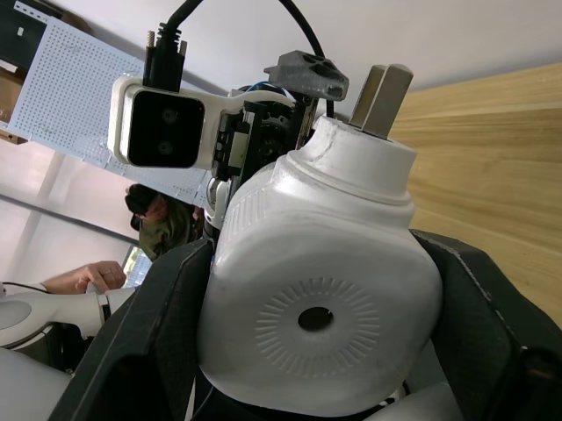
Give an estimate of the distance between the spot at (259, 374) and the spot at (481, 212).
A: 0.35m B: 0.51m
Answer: A
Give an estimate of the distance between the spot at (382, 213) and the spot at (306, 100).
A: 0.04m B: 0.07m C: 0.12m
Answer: C
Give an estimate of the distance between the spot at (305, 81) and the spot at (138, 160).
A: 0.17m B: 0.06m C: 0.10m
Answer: C
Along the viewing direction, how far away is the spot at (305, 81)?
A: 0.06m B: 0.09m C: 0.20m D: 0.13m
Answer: D
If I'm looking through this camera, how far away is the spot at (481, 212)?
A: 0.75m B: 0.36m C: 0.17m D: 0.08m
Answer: B
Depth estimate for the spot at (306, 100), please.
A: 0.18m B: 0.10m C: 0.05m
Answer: A
